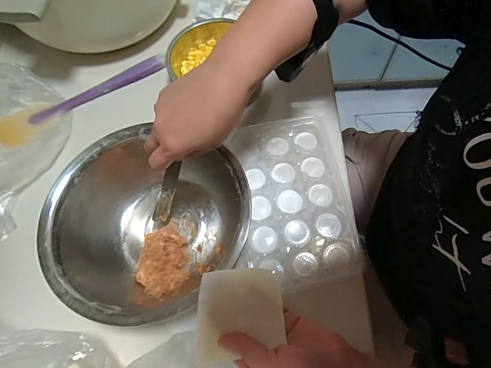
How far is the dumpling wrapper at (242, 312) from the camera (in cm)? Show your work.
Edges: (232, 269), (232, 361)
Real size ~ 8.5 cm
Apparent size = 361 - 269 = 92 px
Focal length ~ 310 px
Distance = focal length * real size / apparent size = 310 * 8.5 / 92 = 28.6 cm
